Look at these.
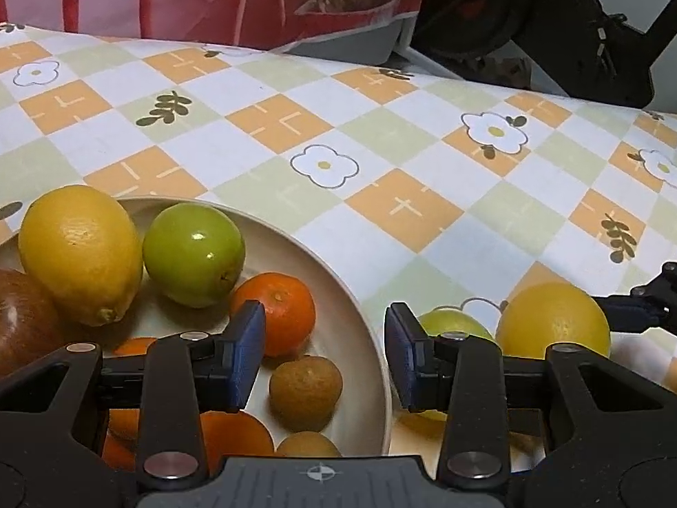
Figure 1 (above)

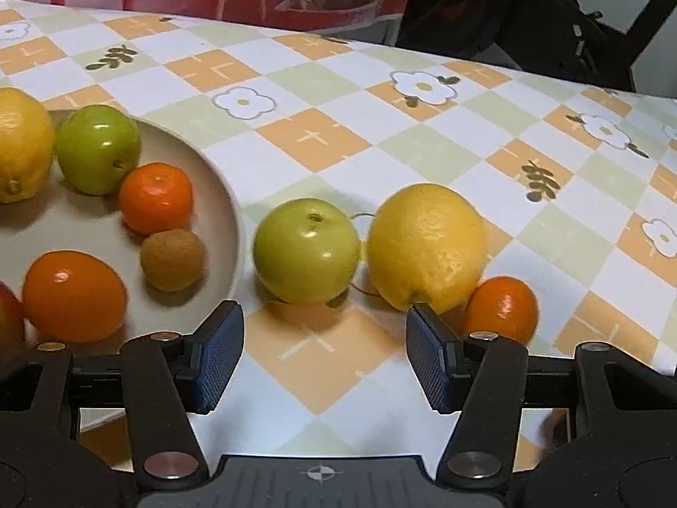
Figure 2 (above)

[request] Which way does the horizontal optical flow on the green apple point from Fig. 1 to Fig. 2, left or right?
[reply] right
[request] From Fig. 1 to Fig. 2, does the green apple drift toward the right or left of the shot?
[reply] right
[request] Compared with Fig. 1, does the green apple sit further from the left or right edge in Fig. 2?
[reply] left
